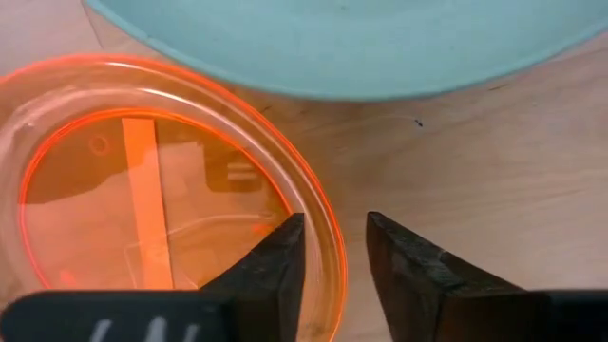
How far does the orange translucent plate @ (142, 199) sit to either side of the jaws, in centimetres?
Left: 8 centimetres.
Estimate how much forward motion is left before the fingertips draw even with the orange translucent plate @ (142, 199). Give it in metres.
About 0.02 metres.
